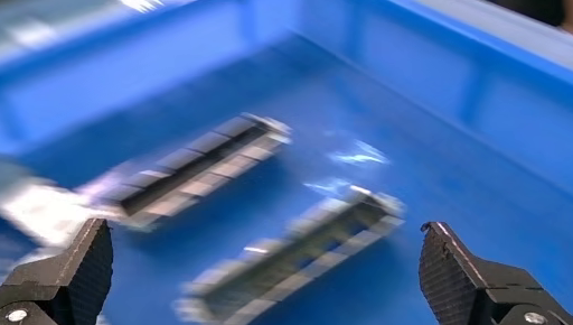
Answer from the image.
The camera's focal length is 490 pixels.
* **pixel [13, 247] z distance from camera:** 27.1 cm.
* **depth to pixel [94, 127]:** 37.6 cm.
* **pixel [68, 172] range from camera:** 33.7 cm.
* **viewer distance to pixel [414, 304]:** 26.6 cm.
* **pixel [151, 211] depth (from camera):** 28.7 cm.
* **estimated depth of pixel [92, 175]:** 33.6 cm.
